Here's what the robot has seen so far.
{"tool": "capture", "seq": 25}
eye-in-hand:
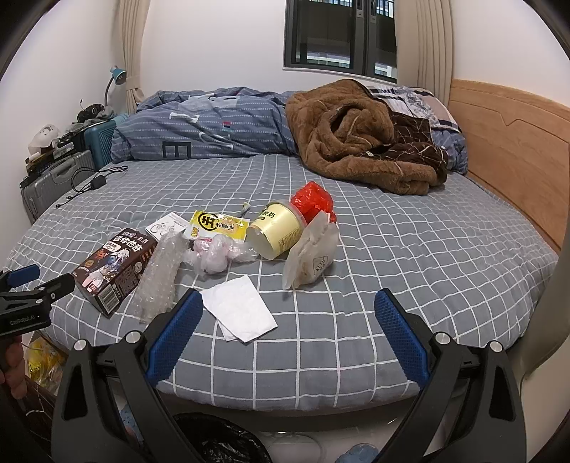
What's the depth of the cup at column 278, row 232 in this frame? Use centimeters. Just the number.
32.5
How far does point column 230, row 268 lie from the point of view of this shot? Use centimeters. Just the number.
32.7
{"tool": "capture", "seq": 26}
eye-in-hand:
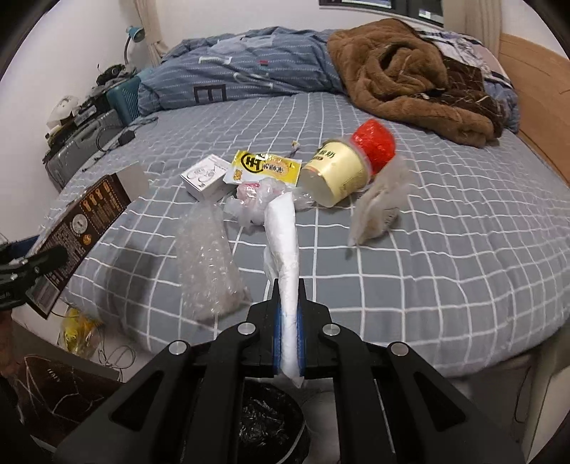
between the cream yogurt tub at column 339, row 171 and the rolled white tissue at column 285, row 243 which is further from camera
cream yogurt tub
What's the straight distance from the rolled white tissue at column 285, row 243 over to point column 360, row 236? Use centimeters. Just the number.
13.3
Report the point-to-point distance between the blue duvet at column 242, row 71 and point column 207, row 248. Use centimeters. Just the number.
78.8
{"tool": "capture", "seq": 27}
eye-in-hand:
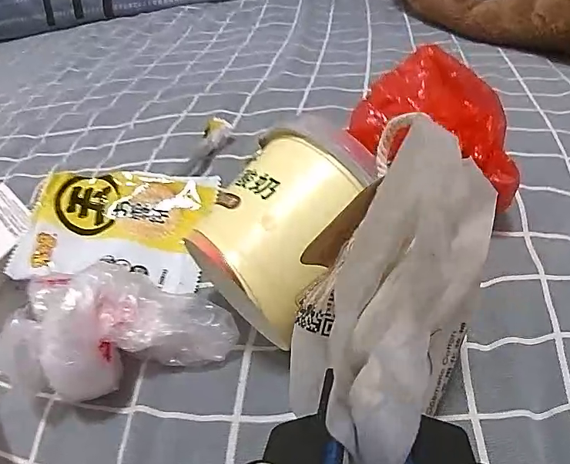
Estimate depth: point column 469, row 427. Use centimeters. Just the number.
16.4
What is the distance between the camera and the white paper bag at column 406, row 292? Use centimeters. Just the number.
8.3
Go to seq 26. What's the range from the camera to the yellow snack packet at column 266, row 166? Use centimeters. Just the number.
34.2
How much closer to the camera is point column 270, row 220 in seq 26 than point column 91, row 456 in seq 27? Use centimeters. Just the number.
3.7
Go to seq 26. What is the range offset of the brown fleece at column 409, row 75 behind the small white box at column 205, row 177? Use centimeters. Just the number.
17.4
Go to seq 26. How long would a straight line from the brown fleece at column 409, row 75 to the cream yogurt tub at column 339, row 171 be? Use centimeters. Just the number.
57.9
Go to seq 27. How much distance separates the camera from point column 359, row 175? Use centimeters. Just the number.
17.5
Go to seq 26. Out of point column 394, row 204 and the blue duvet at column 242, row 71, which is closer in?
point column 394, row 204
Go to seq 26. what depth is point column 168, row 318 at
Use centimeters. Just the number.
21.1
